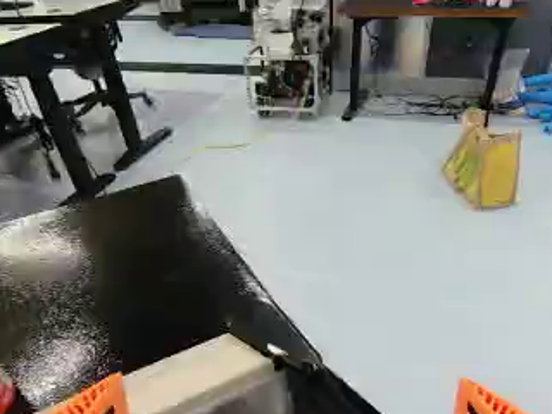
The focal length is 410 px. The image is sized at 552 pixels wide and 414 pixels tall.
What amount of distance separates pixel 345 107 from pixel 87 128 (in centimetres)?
192.0

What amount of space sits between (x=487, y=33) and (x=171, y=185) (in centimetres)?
311.6

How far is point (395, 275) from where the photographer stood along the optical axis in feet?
5.329

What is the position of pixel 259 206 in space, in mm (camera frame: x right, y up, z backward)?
(-82, -6, -2157)

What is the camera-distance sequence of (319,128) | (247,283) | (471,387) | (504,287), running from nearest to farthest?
(471,387), (247,283), (504,287), (319,128)

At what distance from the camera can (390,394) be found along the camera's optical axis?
1.154 m

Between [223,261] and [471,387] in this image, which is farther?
[223,261]

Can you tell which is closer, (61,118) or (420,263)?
(420,263)

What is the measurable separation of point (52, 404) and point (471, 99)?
11.431ft

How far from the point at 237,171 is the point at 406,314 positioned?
1.406m

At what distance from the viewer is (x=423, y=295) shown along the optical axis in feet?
4.949

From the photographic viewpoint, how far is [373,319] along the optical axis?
1.420 metres

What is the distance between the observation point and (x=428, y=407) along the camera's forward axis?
1.104 meters

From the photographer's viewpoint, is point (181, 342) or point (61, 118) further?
point (61, 118)

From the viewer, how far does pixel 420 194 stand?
2.156m

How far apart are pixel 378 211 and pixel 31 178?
6.738 ft

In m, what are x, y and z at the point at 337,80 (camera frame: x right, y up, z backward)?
(0.490, 0.967, -3.534)

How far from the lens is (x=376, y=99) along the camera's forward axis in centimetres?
342.7

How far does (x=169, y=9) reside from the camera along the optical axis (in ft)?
19.706

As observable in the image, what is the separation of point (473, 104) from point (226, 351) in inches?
129.50

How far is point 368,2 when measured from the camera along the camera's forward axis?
3.014 m

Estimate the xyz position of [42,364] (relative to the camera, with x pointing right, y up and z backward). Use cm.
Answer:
(-20.8, -13.9, -34.9)

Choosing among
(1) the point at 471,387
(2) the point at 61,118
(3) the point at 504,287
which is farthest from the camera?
(2) the point at 61,118
